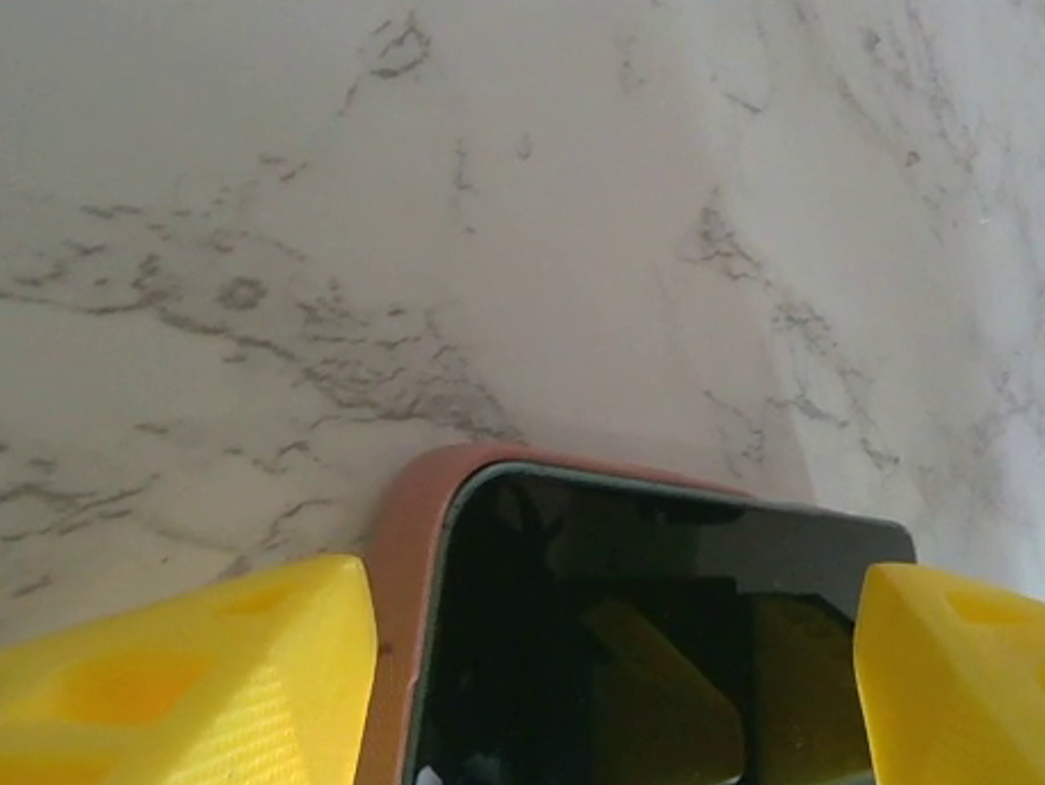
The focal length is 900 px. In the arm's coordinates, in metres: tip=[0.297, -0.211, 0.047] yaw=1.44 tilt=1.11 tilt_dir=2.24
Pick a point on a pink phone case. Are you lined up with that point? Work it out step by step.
Pink phone case: pixel (395, 564)
Spot straight below the gripper: (447, 590)
Gap right in the image: about -0.004 m
Gap up in the image: about 0.002 m
Image right, in the arm's axes = (cos(yaw), sin(yaw)) = (cos(1.44), sin(1.44)) = (0.130, 0.991)
Image up, in the arm's axes = (-sin(yaw), cos(yaw)) = (-0.991, 0.130)
Move = gap right * image right + gap up * image up = -0.004 * (0.130, 0.991) + 0.002 * (-0.991, 0.130) = (-0.003, -0.004) m
New position = tip + move = (0.297, -0.211) + (-0.003, -0.004) = (0.294, -0.215) m
Distance to move = sqrt((-0.003)^2 + (-0.004)^2) = 0.005 m
Lined up (within 0.02 m)? 0.005 < 0.02, so yes
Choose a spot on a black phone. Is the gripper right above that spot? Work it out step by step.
Black phone: pixel (658, 701)
Spot straight below the gripper: (447, 590)
Gap right in the image: about 0.047 m
Gap up in the image: about -0.021 m
Image right, in the arm's axes = (cos(yaw), sin(yaw)) = (cos(1.44), sin(1.44)) = (0.130, 0.991)
Image up, in the arm's axes = (-sin(yaw), cos(yaw)) = (-0.991, 0.130)
Move = gap right * image right + gap up * image up = 0.047 * (0.130, 0.991) + (-0.021) * (-0.991, 0.130) = (0.027, 0.044) m
New position = tip + move = (0.297, -0.211) + (0.027, 0.044) = (0.324, -0.167) m
Distance to move = sqrt(0.027^2 + 0.044^2) = 0.052 m
Lined up (within 0.02 m)? 0.052 >= 0.02, so no
